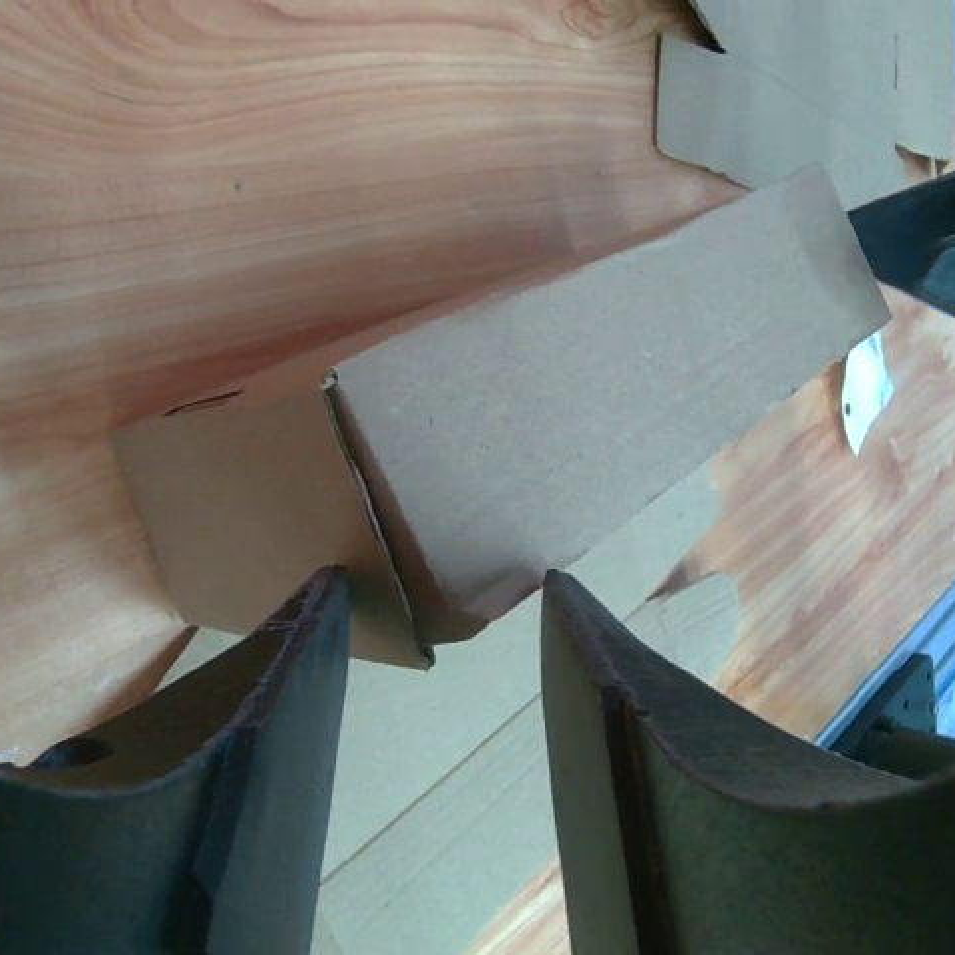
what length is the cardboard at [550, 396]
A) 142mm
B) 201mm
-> B
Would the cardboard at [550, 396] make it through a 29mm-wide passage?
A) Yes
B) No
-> B
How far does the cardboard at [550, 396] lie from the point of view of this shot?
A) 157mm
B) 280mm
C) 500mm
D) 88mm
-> A
